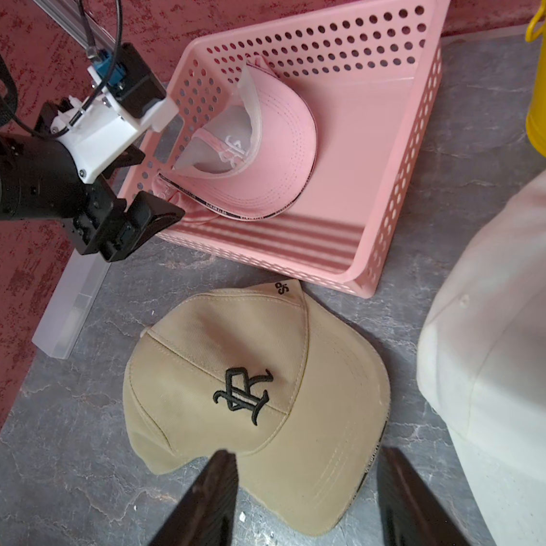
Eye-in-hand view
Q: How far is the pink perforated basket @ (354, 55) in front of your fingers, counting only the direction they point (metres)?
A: 0.36
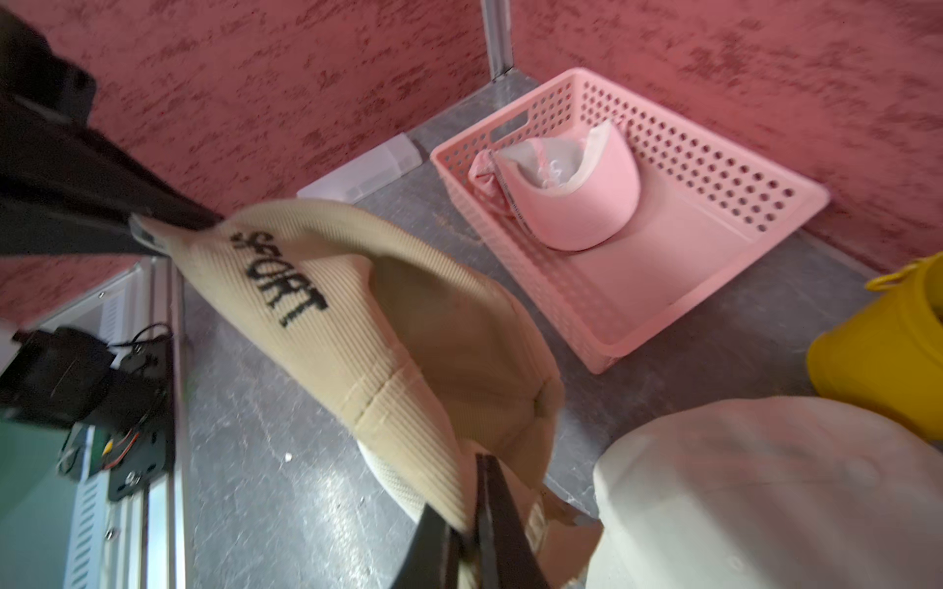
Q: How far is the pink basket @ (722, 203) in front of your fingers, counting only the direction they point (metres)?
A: 0.32
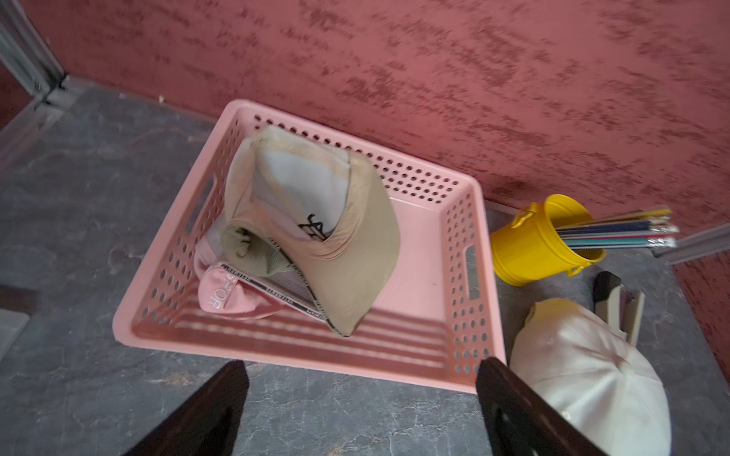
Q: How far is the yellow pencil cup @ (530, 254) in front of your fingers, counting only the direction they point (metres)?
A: 0.24
